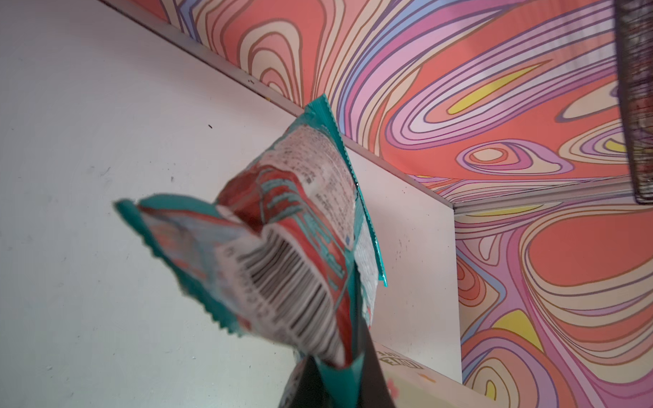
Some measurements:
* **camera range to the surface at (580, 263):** 578 mm
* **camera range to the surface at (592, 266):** 561 mm
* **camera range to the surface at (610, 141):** 458 mm
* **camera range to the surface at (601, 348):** 520 mm
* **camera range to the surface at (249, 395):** 312 mm
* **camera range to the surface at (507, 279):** 688 mm
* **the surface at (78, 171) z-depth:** 244 mm
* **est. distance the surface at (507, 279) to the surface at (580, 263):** 166 mm
